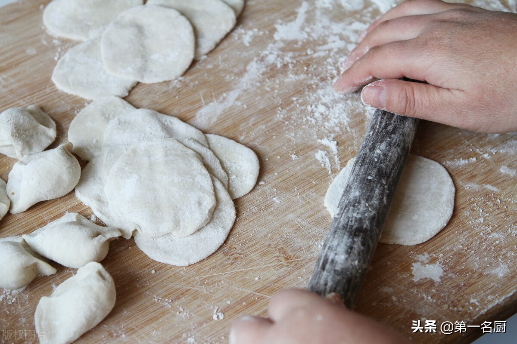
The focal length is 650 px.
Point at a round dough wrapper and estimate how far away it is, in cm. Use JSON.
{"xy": [409, 201], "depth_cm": 42.8}
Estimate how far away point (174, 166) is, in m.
0.425
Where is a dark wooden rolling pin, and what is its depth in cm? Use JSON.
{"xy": [363, 207], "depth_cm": 39.2}
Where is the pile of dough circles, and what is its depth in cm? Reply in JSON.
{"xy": [160, 178], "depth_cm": 42.1}
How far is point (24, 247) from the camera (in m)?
0.399
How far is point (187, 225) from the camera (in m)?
0.408
